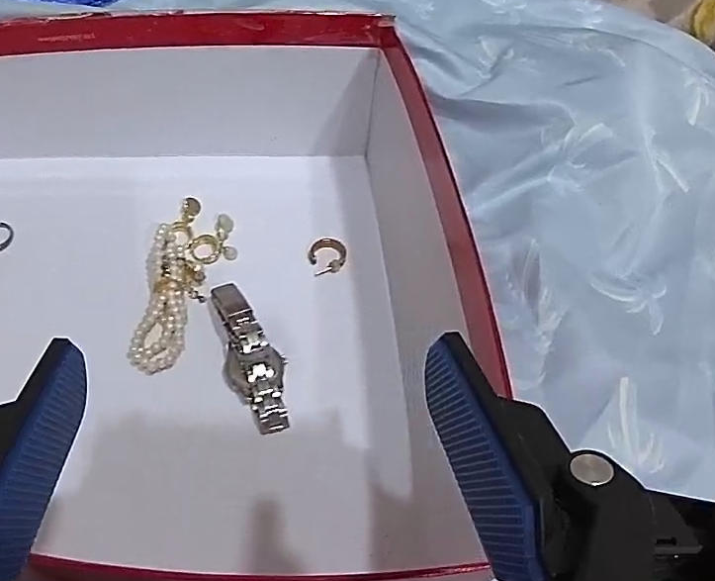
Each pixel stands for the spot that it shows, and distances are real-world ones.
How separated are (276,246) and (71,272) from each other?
100mm

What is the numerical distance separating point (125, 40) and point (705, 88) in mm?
397

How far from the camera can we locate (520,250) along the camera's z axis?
0.967 ft

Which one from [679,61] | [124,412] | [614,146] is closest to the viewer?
[124,412]

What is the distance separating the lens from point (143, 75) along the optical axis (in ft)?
0.92

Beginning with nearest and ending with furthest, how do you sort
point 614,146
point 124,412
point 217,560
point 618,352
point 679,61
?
point 217,560 < point 124,412 < point 618,352 < point 614,146 < point 679,61

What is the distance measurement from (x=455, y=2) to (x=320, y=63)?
6.20 inches

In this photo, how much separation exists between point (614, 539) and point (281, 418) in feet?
0.58

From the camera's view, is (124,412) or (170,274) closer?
(124,412)

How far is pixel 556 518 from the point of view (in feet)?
0.25

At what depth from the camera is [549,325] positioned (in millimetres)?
272

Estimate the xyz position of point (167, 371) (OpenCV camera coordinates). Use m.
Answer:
(-0.077, 0.035, 0.245)

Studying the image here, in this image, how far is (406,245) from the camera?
257mm

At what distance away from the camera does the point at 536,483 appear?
0.08 meters

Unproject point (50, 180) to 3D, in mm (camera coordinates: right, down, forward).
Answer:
(-166, -57, 301)

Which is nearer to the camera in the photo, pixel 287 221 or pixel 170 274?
pixel 170 274

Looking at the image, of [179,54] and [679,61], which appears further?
[679,61]

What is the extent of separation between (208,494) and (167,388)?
0.161 feet

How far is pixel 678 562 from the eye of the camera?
7.3 centimetres

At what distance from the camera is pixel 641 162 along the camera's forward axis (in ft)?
1.11

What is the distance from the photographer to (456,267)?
0.644ft

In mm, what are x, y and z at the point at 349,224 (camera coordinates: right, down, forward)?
(-4, -33, 307)

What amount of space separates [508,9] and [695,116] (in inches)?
6.27
